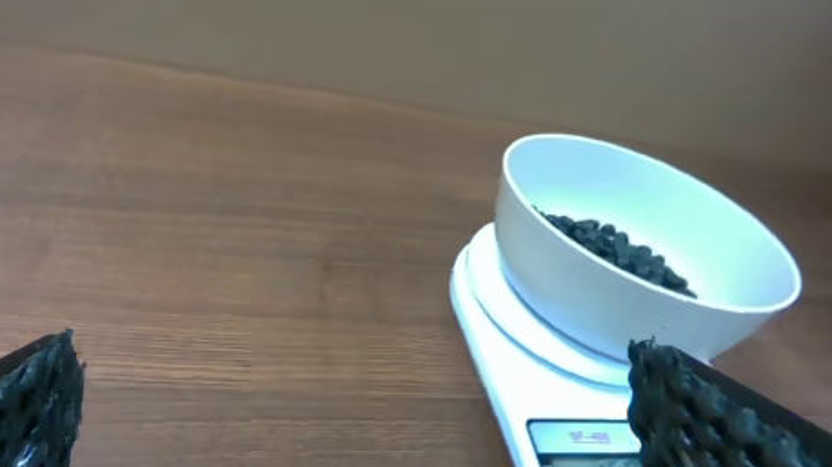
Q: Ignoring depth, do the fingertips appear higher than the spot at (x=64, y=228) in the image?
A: No.
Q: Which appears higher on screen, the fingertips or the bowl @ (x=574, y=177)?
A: In the photo, the bowl @ (x=574, y=177) appears higher than the fingertips.
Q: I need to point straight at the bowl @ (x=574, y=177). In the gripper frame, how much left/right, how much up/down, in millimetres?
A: Aligning the claw with the bowl @ (x=574, y=177) in the end effector's frame takes 144 millimetres right and 117 millimetres down.
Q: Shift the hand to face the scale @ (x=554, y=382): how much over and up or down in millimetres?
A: 99 millimetres right and 169 millimetres down in the end effector's frame.
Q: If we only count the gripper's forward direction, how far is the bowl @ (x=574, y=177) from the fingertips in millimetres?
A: The bowl @ (x=574, y=177) is 294 millimetres ahead.
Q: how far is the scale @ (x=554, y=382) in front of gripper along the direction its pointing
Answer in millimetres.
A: Estimated 157 millimetres.
